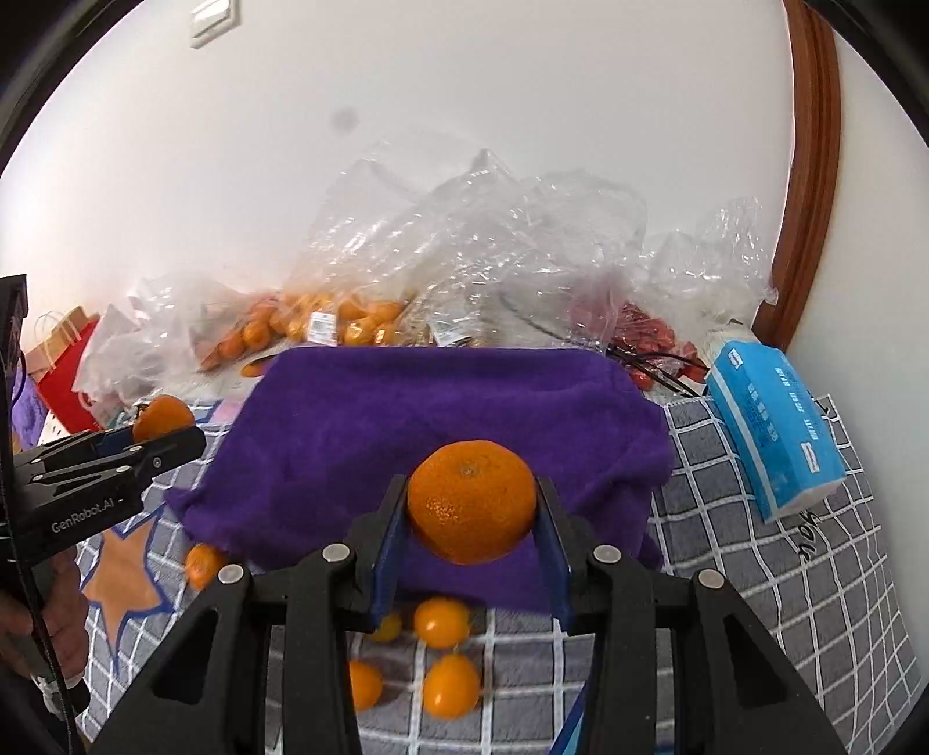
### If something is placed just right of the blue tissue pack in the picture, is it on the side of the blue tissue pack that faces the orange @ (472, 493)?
no

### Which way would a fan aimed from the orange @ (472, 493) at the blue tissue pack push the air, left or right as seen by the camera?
right

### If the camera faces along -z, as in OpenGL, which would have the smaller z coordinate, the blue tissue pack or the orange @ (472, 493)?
the blue tissue pack

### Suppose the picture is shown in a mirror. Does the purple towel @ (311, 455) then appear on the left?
no

